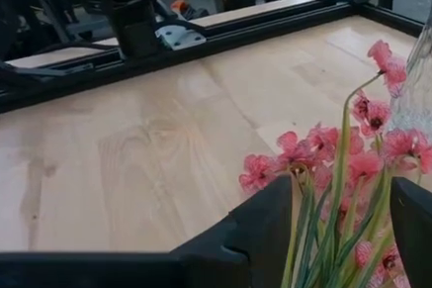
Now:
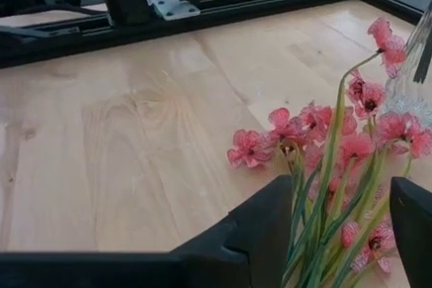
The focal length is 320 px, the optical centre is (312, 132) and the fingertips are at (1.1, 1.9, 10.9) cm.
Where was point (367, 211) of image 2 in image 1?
[379, 229]
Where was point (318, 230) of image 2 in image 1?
[332, 251]
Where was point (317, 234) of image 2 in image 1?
[332, 255]
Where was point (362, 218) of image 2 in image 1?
[375, 237]
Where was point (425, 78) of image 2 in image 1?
[429, 92]
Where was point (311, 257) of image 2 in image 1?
[326, 280]
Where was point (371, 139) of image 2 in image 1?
[379, 156]
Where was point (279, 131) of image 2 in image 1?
[288, 154]
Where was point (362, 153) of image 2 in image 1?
[371, 171]
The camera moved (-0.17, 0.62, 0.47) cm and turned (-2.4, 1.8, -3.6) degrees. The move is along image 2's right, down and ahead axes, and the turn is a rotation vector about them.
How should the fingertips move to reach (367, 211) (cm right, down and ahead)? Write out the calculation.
Same point in image 1: (379, 229)
Lens distortion: small
Corrected for the turn = (379, 229) rotated by (2.4, -1.8, 3.6) degrees = (362, 218)
Disparity in y = 218 - 211 = 7 px, too small to triangulate
Depth ≈ 21.1 cm
Right of the camera = (x - centre x) · depth / focal length = (367 - 312) · 21.1 / 320 = 3.6 cm
Down from the camera = (y - centre y) · depth / focal length = (211 - 132) · 21.1 / 320 = 5.2 cm
From the fingertips = (right, down, depth) - fingertips = (3.6, 5.2, 21.1) - (1.1, 1.9, 10.9) = (2.5, 3.3, 10.2) cm
Is that point where the fingertips would close? no
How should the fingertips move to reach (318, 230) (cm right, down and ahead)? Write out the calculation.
Same point in image 1: (332, 251)
Lens distortion: small
Corrected for the turn = (332, 251) rotated by (2.4, -1.8, 3.6) degrees = (315, 237)
Disparity in y = 237 - 230 = 7 px, too small to triangulate
Depth ≈ 19.9 cm
Right of the camera = (x - centre x) · depth / focal length = (318 - 312) · 19.9 / 320 = 0.4 cm
Down from the camera = (y - centre y) · depth / focal length = (230 - 132) · 19.9 / 320 = 6.1 cm
From the fingertips = (right, down, depth) - fingertips = (0.4, 6.1, 19.9) - (1.1, 1.9, 10.9) = (-0.7, 4.2, 9.0) cm
Is that point where the fingertips would close? no
